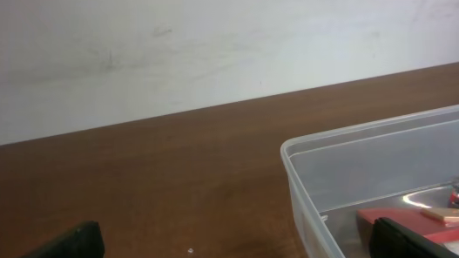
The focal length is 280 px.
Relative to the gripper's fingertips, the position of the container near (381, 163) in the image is higher.
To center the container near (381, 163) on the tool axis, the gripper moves 6 in right and 4 in down.
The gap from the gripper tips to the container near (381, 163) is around 10 in.
